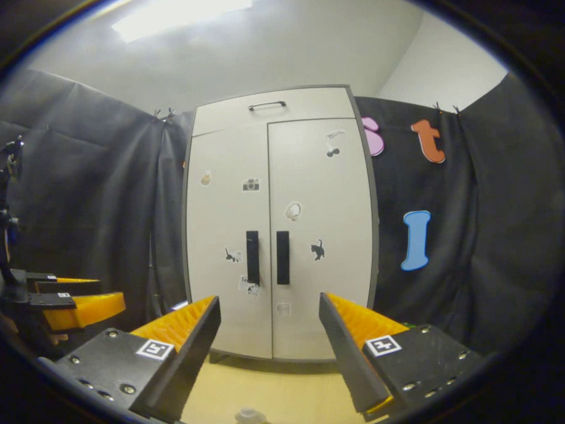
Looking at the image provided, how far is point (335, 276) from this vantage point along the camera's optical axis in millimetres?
464

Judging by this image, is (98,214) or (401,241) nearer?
(98,214)

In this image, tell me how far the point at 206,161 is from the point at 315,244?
1.333 ft

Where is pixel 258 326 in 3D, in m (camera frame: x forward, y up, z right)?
(0.470, -0.362, -0.060)

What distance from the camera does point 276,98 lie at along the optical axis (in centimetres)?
54.5

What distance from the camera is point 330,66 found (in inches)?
60.63

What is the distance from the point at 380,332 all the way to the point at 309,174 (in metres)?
0.45

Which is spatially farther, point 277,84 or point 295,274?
point 277,84

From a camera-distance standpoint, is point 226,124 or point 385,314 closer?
point 226,124

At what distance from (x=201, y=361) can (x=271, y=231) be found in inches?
16.44

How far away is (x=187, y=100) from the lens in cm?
179.8

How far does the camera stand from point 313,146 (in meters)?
0.50

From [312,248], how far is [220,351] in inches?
19.39

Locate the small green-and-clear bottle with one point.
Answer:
(250, 419)

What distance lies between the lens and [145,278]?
0.78 meters

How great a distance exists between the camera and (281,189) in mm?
501

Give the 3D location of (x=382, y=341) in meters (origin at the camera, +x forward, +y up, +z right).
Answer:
(0.067, -0.068, 0.049)

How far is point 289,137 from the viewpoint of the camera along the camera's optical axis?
1.689 feet
